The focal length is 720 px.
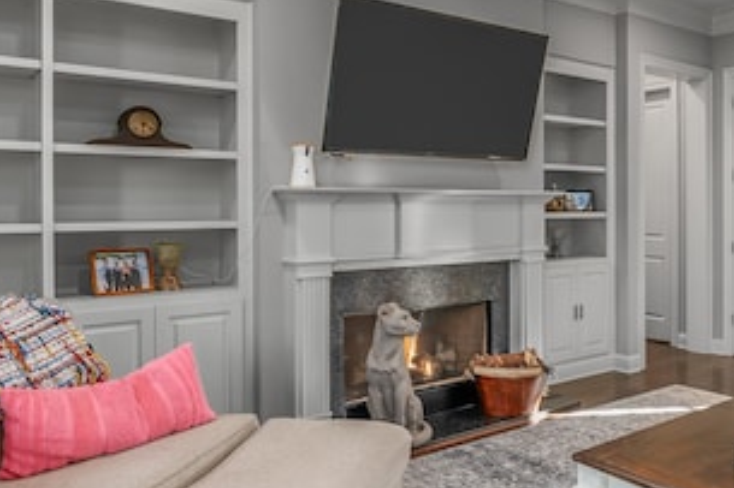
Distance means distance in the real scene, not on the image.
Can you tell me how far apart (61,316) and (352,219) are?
4.75 ft

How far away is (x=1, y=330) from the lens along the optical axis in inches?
100

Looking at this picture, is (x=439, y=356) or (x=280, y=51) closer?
(x=280, y=51)

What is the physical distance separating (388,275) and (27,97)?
1.84 meters

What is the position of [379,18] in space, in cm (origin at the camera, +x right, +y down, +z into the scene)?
(8, -115, 367)

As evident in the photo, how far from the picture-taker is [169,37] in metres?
3.74

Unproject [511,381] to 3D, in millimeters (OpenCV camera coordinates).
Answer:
(790, 739, 3833)

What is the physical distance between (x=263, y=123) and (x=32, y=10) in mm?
1039

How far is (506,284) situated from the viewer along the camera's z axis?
14.5 ft

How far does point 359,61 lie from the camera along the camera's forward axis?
369 centimetres

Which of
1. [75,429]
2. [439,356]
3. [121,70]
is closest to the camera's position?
[75,429]

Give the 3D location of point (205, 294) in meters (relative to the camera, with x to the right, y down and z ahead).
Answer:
(-0.71, 0.23, 3.58)

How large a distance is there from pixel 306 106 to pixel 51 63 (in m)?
1.07

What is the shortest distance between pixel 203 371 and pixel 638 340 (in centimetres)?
297

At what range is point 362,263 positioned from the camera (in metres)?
3.81

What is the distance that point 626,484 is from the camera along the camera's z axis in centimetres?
207

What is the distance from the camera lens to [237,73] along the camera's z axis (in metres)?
3.65

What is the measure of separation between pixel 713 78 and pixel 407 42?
2.96 meters

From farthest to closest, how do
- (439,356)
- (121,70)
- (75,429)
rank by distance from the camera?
1. (439,356)
2. (121,70)
3. (75,429)

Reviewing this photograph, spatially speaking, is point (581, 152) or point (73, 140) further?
point (581, 152)

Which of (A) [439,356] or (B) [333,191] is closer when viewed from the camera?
(B) [333,191]

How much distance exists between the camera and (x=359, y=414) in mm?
4063

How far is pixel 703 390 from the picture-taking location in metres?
4.28
